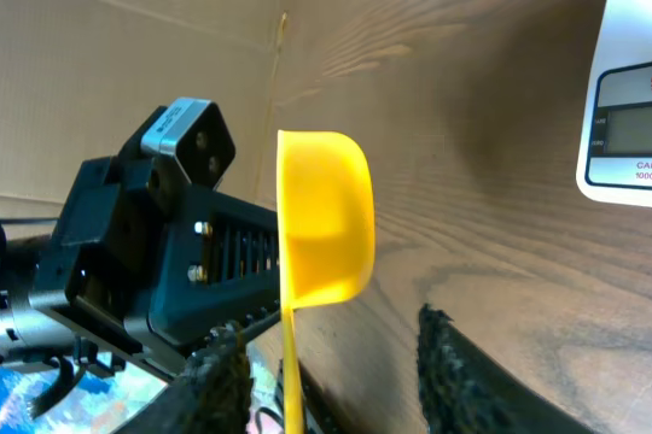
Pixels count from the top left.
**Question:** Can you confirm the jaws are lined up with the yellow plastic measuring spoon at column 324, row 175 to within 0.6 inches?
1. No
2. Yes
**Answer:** 1

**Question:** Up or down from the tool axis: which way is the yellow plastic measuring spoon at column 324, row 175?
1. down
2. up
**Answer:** 2

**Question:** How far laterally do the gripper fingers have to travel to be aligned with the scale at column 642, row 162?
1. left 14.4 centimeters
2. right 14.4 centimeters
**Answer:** 2

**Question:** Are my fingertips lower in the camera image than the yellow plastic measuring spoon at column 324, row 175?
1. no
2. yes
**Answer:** 2

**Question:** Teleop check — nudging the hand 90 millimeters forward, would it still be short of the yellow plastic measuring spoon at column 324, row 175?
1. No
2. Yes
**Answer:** 1

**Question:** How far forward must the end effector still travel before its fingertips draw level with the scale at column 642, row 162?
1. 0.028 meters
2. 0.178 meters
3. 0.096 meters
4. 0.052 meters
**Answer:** 3

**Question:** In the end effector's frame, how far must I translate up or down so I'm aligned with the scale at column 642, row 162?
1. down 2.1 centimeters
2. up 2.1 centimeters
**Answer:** 2

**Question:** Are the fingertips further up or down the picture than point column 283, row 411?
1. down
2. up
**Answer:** 2

